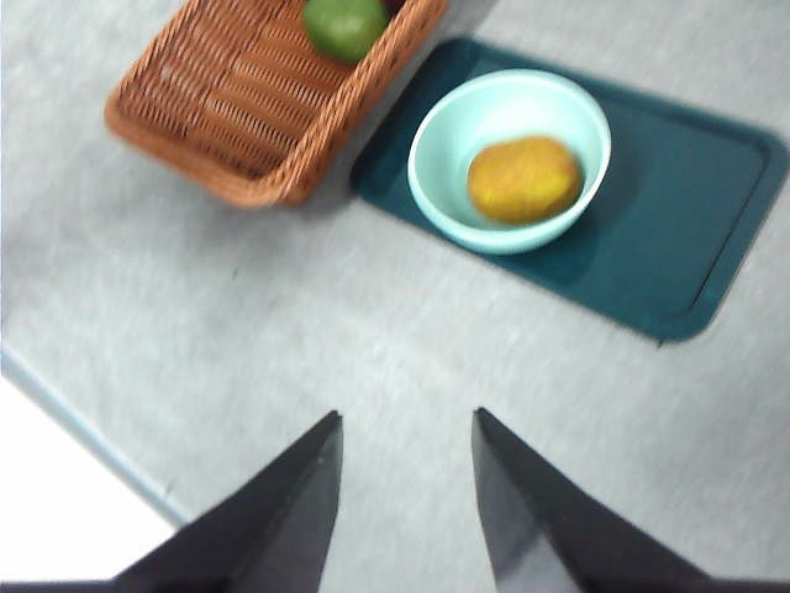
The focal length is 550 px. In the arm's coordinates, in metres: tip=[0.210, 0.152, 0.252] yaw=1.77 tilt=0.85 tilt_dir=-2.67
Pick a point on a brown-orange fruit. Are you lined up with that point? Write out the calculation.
Brown-orange fruit: at (525, 179)
Spot straight below the gripper: (513, 508)
Error right in the picture ≈ 0.026 m
Error up in the picture ≈ 0.188 m
Picture right, in the arm's axes = (cos(yaw), sin(yaw)) = (cos(1.77), sin(1.77)) = (-0.198, 0.980)
Picture up, in the arm's axes = (-sin(yaw), cos(yaw)) = (-0.980, -0.198)
Move = error right × picture right + error up × picture up = 0.026 × (-0.198, 0.980) + 0.188 × (-0.980, -0.198) = (-0.189, -0.012) m
Target = tip + move = (0.210, 0.152) + (-0.189, -0.012) = (0.021, 0.140) m
Distance to move = √((-0.189)² + (-0.012)²) = 0.189 m
Lined up (within 0.02 m)? 0.189 ≥ 0.02, so no
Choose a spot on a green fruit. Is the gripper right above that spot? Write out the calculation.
Green fruit: at (343, 25)
Spot straight below the gripper: (513, 508)
Error right in the picture ≈ -0.094 m
Error up in the picture ≈ 0.329 m
Picture right, in the arm's axes = (cos(yaw), sin(yaw)) = (cos(1.77), sin(1.77)) = (-0.198, 0.980)
Picture up, in the arm's axes = (-sin(yaw), cos(yaw)) = (-0.980, -0.198)
Move = error right × picture right + error up × picture up = -0.094 × (-0.198, 0.980) + 0.329 × (-0.980, -0.198) = (-0.304, -0.157) m
Target = tip + move = (0.210, 0.152) + (-0.304, -0.157) = (-0.094, -0.005) m
Distance to move = √((-0.304)² + (-0.157)²) = 0.342 m
Lined up (within 0.02 m)? 0.342 ≥ 0.02, so no
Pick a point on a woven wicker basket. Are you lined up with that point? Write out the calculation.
Woven wicker basket: at (266, 104)
Spot straight below the gripper: (513, 508)
Error right in the picture ≈ -0.180 m
Error up in the picture ≈ 0.316 m
Picture right, in the arm's axes = (cos(yaw), sin(yaw)) = (cos(1.77), sin(1.77)) = (-0.198, 0.980)
Picture up, in the arm's axes = (-sin(yaw), cos(yaw)) = (-0.980, -0.198)
Move = error right × picture right + error up × picture up = -0.180 × (-0.198, 0.980) + 0.316 × (-0.980, -0.198) = (-0.274, -0.239) m
Target = tip + move = (0.210, 0.152) + (-0.274, -0.239) = (-0.064, -0.087) m
Distance to move = √((-0.274)² + (-0.239)²) = 0.364 m
Lined up (within 0.02 m)? 0.364 ≥ 0.02, so no
